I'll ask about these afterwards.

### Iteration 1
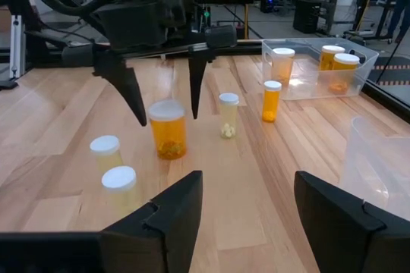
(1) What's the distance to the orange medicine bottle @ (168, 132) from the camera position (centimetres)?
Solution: Estimated at 30.0 centimeters.

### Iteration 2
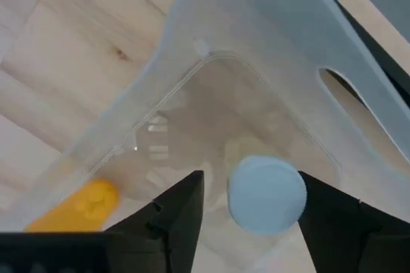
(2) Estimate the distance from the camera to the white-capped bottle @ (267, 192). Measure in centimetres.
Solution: Approximately 7.9 centimeters.
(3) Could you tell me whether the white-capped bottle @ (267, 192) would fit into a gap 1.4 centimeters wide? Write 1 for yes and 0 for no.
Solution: 0
